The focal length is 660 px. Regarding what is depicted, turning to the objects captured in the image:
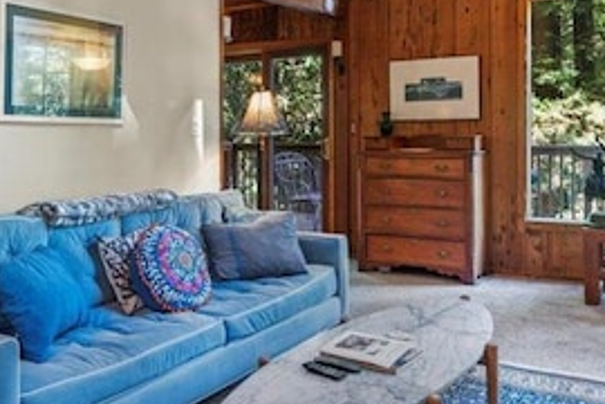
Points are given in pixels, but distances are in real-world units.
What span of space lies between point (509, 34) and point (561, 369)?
10.2 ft

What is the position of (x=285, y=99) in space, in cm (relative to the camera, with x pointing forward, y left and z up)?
(694, 19, 111)

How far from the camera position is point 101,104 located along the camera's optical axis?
3.68 metres

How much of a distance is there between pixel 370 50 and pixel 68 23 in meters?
3.46

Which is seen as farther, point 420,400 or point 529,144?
point 529,144

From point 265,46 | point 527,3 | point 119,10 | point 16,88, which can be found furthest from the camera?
point 265,46

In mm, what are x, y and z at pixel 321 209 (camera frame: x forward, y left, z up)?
(6759, -184, -53)

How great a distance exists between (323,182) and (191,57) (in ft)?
8.69

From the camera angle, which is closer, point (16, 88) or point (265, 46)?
point (16, 88)

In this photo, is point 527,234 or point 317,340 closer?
point 317,340

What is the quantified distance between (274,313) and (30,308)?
1.24m

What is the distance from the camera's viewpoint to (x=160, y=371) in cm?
263

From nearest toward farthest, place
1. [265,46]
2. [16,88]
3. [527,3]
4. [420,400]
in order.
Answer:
[420,400] → [16,88] → [527,3] → [265,46]

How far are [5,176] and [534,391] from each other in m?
2.73

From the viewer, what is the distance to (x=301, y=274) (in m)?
3.73

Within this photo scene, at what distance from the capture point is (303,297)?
354 cm

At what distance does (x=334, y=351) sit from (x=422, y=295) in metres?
2.74

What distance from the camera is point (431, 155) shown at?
5.45m

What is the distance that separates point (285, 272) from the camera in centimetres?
369

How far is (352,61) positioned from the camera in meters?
6.33

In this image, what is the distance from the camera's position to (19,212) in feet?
10.3

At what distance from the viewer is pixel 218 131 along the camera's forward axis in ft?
15.3

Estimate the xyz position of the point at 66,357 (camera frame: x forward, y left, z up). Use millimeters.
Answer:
(2420, 855, -549)
